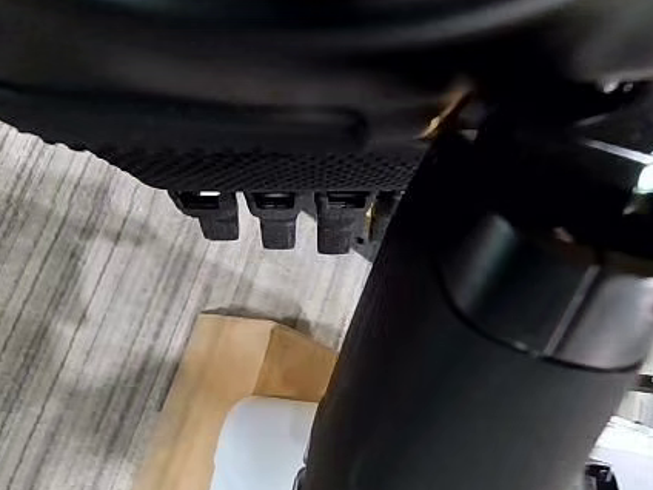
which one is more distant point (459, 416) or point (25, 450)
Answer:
point (25, 450)
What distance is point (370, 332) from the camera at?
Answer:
7.3 centimeters
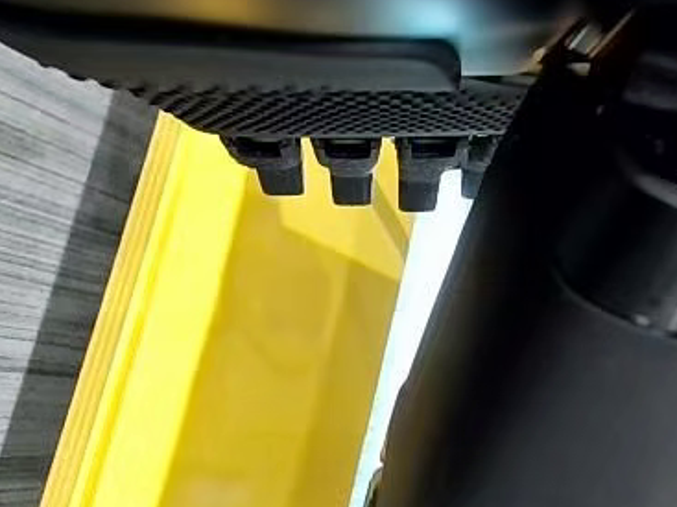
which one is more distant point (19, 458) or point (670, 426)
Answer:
point (19, 458)
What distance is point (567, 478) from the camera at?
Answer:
6.8 centimeters
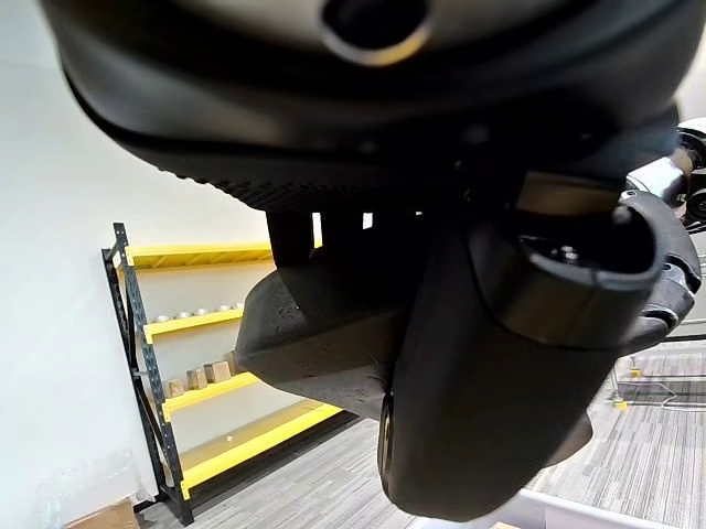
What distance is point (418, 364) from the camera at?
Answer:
8.1 centimeters
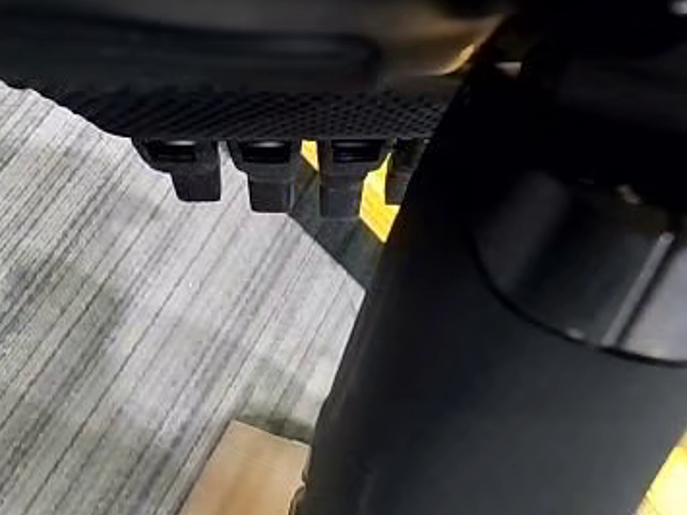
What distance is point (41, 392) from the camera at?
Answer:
50.0 centimeters
